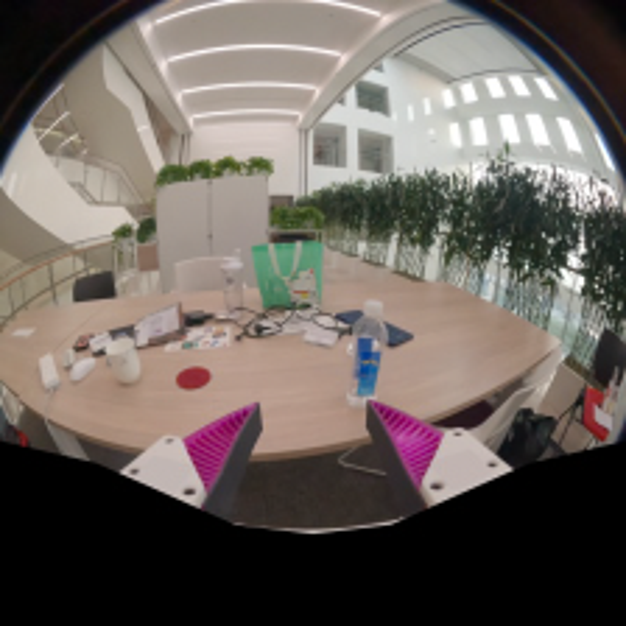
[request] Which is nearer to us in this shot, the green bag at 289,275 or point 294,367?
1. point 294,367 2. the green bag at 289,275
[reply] 1
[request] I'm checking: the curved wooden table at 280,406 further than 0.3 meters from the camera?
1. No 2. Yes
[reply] 2
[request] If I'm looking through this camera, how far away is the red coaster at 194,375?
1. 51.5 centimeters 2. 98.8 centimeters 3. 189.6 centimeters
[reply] 1
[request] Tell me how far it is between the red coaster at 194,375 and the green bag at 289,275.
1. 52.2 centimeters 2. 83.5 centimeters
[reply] 1
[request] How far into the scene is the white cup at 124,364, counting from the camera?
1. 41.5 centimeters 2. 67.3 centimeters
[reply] 1
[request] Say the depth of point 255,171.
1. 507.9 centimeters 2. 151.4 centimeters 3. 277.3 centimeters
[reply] 3
